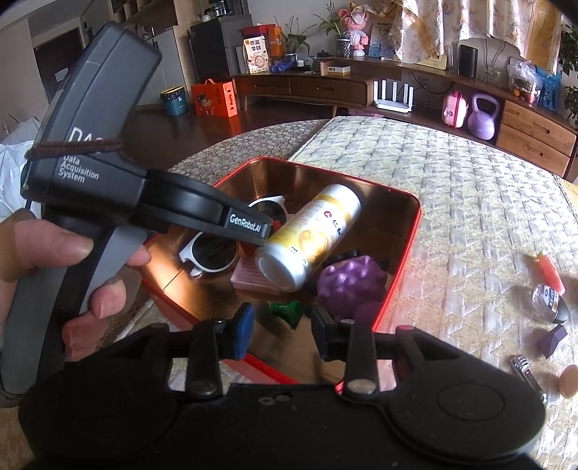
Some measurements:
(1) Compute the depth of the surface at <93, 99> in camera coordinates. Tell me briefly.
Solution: That's 66 mm.
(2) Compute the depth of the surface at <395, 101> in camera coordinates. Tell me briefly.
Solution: That's 1456 mm.
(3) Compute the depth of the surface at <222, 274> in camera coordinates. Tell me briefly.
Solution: That's 242 mm.
